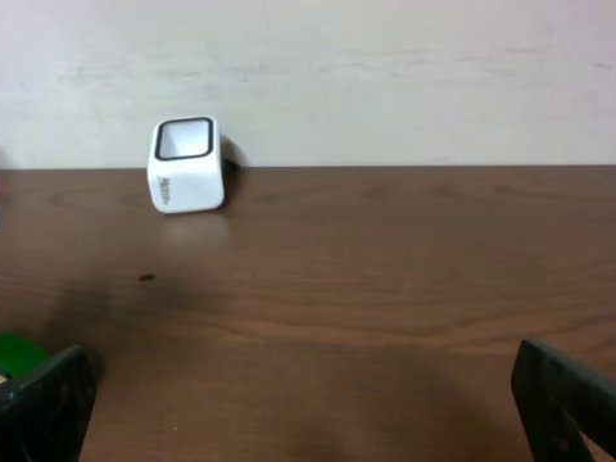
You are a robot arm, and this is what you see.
Operator: Quick one: depth of the point at (14,209) in inches? Just the number.
Robot: 21.7
Operator: Distance, the point at (163,416) to the point at (171,31) in inches? Just the number.
Robot: 18.8
Operator: From the camera, how far is the point at (299,365) in inches? Just the number.
Robot: 12.0
Operator: The point at (435,100) is how far from the camera in inches? Just the number.
Robot: 21.6
Operator: What's the depth of the point at (244,44) in this frame in inches? Just the number.
Robot: 21.2
Operator: Distance of the point at (171,31) from the lens in inches? Just the number.
Robot: 21.2
Operator: Tell me how far into the scene the point at (163,416) sits, measured from the camera. Answer in inches. Just the number.
Robot: 10.7
Operator: What distance is the point at (284,402) from the camera at in inches? Just the number.
Robot: 11.0
